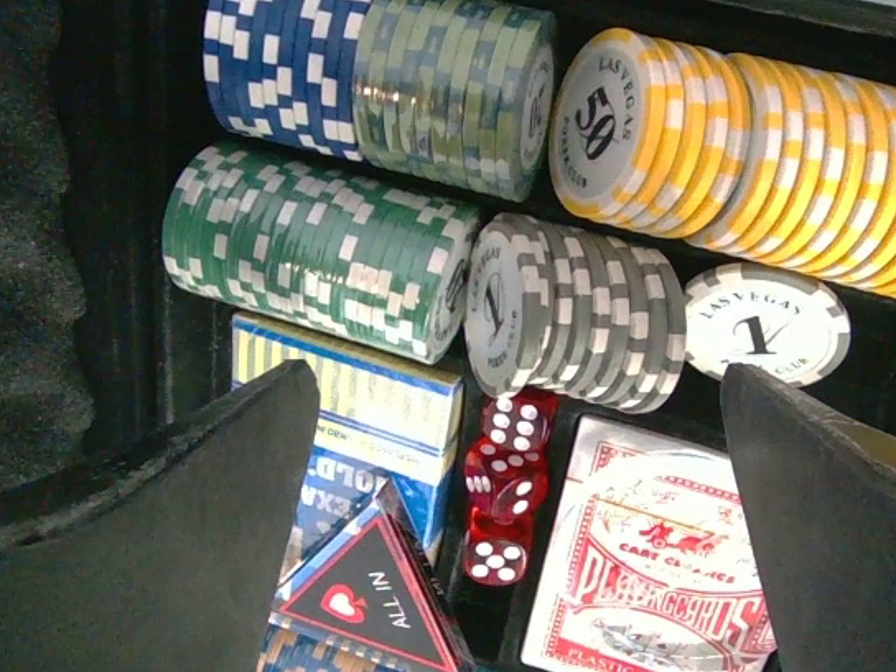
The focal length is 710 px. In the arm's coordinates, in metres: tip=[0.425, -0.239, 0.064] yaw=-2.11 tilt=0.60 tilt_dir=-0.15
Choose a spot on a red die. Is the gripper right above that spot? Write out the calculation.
Red die: at (496, 544)
Spot straight below the gripper: (514, 372)
Offset right in the image ~ -0.012 m
Offset up in the image ~ -0.064 m
Image right, in the arm's axes = (cos(yaw), sin(yaw)) = (cos(-2.11), sin(-2.11)) = (-0.513, -0.858)
Image up, in the arm's axes = (-sin(yaw), cos(yaw)) = (0.858, -0.513)
Move = offset right * image right + offset up * image up = -0.012 * (-0.513, -0.858) + (-0.064) * (0.858, -0.513) = (-0.049, 0.043) m
Goal = tip + move = (0.425, -0.239) + (-0.049, 0.043) = (0.376, -0.196) m
Distance to move = sqrt((-0.049)**2 + 0.043**2) = 0.065 m
Lined up (within 0.02 m)? 0.065 >= 0.02, so no
